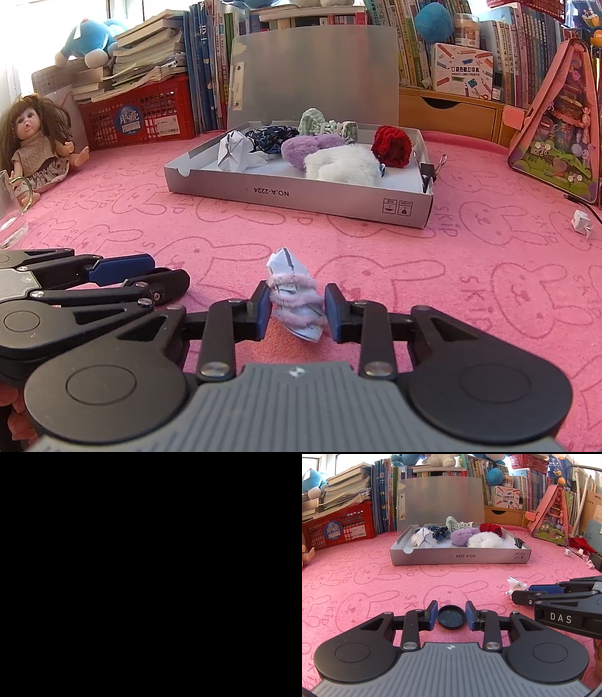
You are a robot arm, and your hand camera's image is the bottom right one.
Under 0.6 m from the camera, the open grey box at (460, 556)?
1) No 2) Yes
2
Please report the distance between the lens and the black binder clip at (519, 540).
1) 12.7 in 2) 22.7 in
1
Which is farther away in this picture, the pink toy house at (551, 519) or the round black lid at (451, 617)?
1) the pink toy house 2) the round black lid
1
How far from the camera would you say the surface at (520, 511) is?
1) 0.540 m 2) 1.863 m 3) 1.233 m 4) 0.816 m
1
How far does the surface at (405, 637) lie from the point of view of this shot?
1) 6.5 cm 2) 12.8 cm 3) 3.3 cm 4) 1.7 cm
1
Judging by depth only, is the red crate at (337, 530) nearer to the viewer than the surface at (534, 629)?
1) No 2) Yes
1
